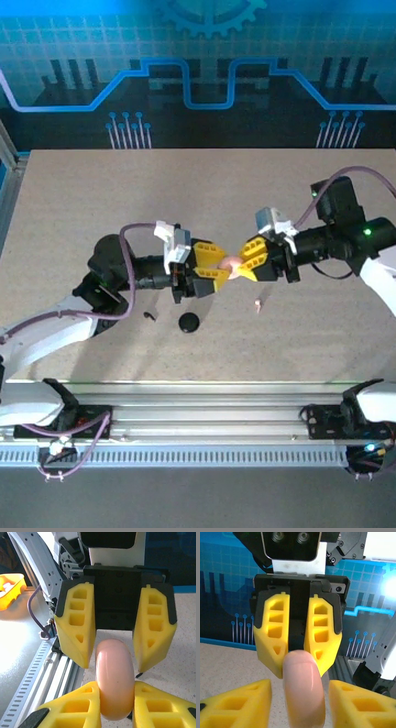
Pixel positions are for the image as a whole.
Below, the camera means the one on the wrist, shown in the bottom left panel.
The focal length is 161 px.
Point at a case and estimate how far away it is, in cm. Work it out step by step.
Location: (114, 671)
Edges: (109, 639), (121, 719)
Apparent size = √((121 - 109)² + (719 - 639)²) = 81 px
Actual size ≈ 4.4 cm
Distance from the camera = focal length · actual size / apparent size = 161 · 4.4 / 81 = 8.7 cm
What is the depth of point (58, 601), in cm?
11.6
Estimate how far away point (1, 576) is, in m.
0.80
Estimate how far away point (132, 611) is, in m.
0.16
